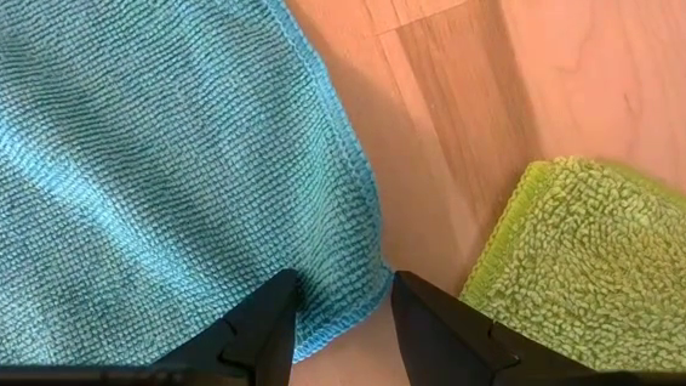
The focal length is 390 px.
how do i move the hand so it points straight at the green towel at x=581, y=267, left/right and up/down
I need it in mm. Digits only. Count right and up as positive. [64, 6]
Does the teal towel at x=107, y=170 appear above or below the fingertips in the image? above
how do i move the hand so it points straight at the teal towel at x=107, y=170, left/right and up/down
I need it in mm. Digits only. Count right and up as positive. [-78, 28]
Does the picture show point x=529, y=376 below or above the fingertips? below
